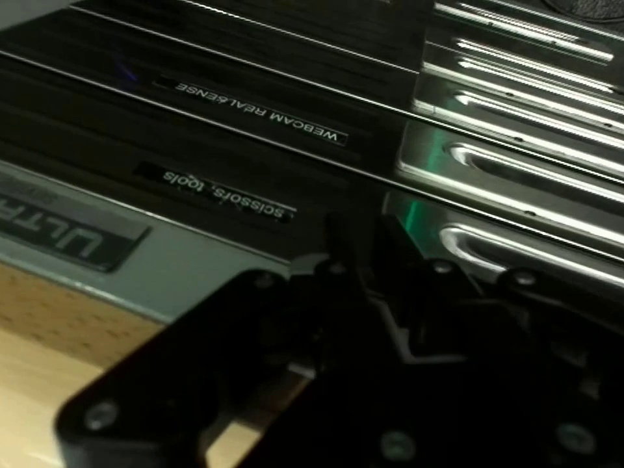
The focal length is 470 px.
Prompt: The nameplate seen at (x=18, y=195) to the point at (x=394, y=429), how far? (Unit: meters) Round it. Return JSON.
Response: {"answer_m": 0.16}

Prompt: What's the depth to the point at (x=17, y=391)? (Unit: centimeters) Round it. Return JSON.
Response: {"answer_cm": 15}

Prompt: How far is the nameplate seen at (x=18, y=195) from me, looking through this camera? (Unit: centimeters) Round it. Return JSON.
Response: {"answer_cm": 17}

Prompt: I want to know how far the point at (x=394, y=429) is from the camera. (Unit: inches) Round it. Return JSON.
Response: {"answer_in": 3}

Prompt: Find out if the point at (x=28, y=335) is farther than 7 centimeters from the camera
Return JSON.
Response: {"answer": true}

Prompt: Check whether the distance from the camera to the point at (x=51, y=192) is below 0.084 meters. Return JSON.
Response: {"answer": false}

